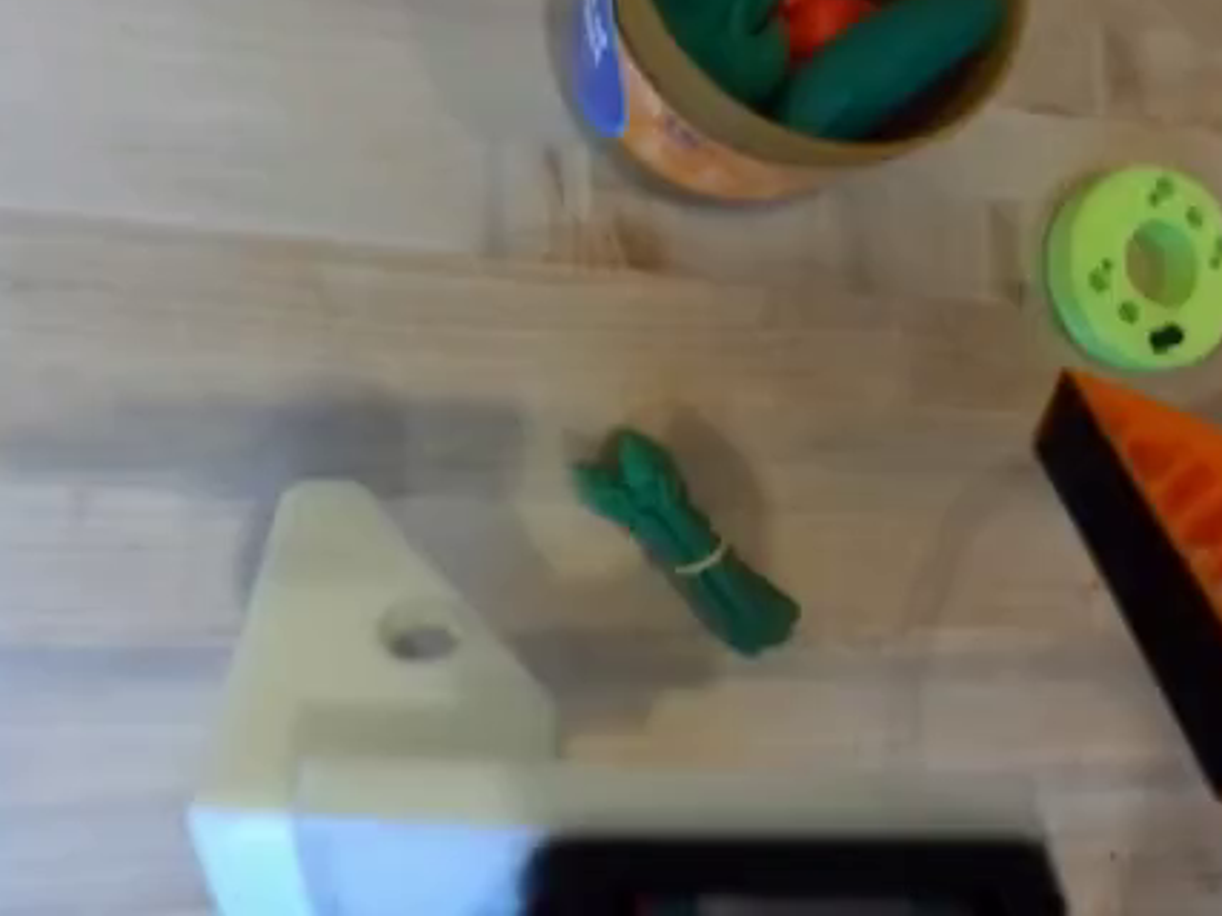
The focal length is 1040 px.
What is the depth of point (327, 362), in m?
0.347
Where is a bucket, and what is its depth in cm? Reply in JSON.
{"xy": [691, 133], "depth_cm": 32.1}
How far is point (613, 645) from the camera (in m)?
0.369
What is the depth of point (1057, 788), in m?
0.422
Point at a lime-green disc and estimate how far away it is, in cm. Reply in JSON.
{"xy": [1143, 247], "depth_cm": 44.8}
